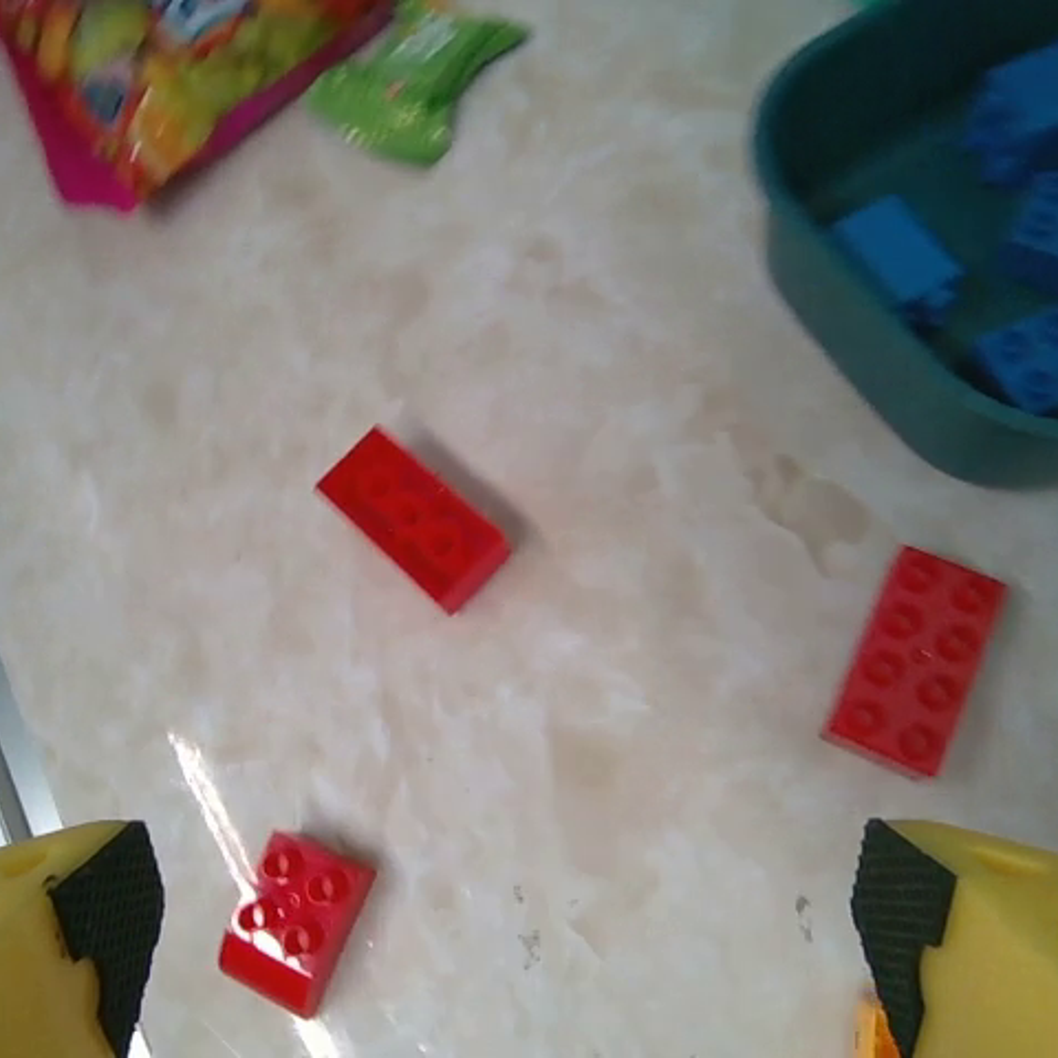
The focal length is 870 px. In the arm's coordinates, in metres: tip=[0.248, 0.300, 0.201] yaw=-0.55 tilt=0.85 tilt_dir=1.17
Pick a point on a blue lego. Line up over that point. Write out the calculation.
Blue lego: pixel (1045, 111)
Where the gripper would land: (610, 879)
Gap right in the picture ≈ 0.163 m
Gap up in the picture ≈ 0.239 m
Picture right, in the arm's axes = (cos(yaw), sin(yaw)) = (cos(-0.55), sin(-0.55)) = (0.853, -0.523)
Picture up, in the arm's axes = (-sin(yaw), cos(yaw)) = (0.523, 0.853)
Move = gap right × picture right + gap up × picture up = 0.163 × (0.853, -0.523) + 0.239 × (0.523, 0.853) = (0.264, 0.119) m
Target = tip + move = (0.248, 0.300) + (0.264, 0.119) = (0.512, 0.419) m
Length of the move = √(0.264² + 0.119²) = 0.290 m
Lined up to begin with (within 0.02 m)? 0.290 ≥ 0.02, so no
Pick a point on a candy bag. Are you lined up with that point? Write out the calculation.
Candy bag: pixel (389, 100)
Where the gripper would land: (610, 879)
Gap right in the picture ≈ -0.077 m
Gap up in the picture ≈ 0.314 m
Picture right, in the arm's axes = (cos(yaw), sin(yaw)) = (cos(-0.55), sin(-0.55)) = (0.853, -0.523)
Picture up, in the arm's axes = (-sin(yaw), cos(yaw)) = (0.523, 0.853)
Move = gap right × picture right + gap up × picture up = -0.077 × (0.853, -0.523) + 0.314 × (0.523, 0.853) = (0.099, 0.308) m
Target = tip + move = (0.248, 0.300) + (0.099, 0.308) = (0.347, 0.608) m
Length of the move = √(0.099² + 0.308²) = 0.324 m
Lined up (within 0.02 m)? 0.324 ≥ 0.02, so no
